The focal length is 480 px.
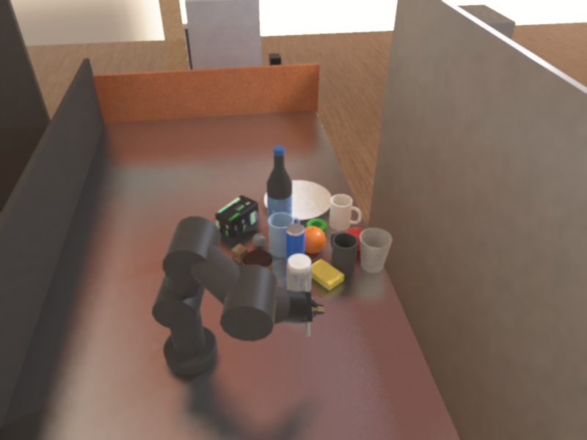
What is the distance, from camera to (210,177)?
5.842ft

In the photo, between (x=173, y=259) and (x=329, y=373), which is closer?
(x=173, y=259)

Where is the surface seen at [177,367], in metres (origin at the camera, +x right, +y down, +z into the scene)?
(-0.265, 0.335, 1.100)

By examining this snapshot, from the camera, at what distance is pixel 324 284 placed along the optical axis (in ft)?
4.352

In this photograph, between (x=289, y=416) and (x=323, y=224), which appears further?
(x=323, y=224)

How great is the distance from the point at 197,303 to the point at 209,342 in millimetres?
180

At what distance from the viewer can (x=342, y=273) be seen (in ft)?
4.403

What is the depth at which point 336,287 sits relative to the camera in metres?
1.341

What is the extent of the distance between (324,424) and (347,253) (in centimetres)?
46.4

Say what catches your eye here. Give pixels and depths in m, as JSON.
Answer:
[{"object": "jar", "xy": [299, 272], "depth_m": 1.252}, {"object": "cube", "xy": [239, 252], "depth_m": 1.403}, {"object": "mug", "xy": [279, 233], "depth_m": 1.383}, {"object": "box", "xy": [237, 216], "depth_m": 1.483}]

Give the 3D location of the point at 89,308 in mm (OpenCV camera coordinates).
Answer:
(-539, 234, 1278)

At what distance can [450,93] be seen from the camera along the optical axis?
161.5 centimetres

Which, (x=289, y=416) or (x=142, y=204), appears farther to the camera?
(x=142, y=204)

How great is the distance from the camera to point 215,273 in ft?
2.918

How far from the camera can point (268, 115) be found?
2.193m

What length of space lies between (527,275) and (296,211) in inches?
28.17

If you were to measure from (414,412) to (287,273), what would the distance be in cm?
45.3

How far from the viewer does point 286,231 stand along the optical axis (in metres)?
1.329
